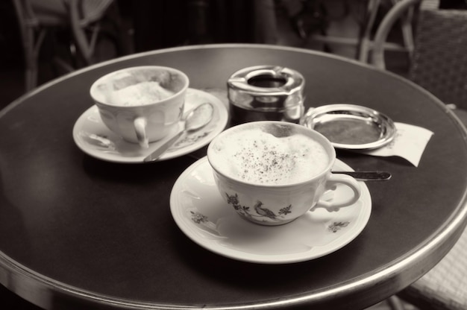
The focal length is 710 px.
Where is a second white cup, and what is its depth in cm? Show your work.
Pixel: (141, 101)
Edges: (97, 106), (184, 97)
Span in pixels = √((184 − 97)² + (106 − 97)²) = 87 px
Physical span ≈ 8.6 cm
Depth = focal length × physical span ÷ span in pixels = 710 × 8.6 ÷ 87 = 70.2 cm
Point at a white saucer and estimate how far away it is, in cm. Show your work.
Pixel: (255, 238)
Edges: (171, 211), (358, 233)
Span in pixels = √((358 − 171)² + (233 − 211)²) = 188 px
Physical span ≈ 15.3 cm
Depth = focal length × physical span ÷ span in pixels = 710 × 15.3 ÷ 188 = 57.8 cm
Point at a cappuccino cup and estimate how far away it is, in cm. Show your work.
Pixel: (276, 171)
Edges: (207, 156), (359, 189)
Span in pixels = √((359 − 207)² + (189 − 156)²) = 156 px
Physical span ≈ 12.7 cm
Depth = focal length × physical span ÷ span in pixels = 710 × 12.7 ÷ 156 = 57.8 cm
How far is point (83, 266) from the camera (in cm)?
57.4
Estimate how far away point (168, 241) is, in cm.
59.4
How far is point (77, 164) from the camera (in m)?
0.70
